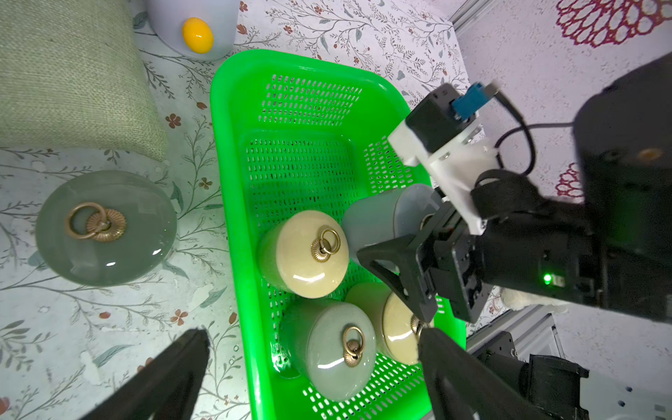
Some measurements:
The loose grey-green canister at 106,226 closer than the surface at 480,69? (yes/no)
Yes
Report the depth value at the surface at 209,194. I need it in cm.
The camera is 27.9 centimetres from the surface at 209,194.
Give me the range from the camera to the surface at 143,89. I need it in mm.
Approximately 206 millimetres.
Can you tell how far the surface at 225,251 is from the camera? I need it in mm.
Maybe 275 millimetres.
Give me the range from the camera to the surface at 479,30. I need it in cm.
That's 67.9 centimetres.
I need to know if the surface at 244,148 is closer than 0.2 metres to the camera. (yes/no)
No
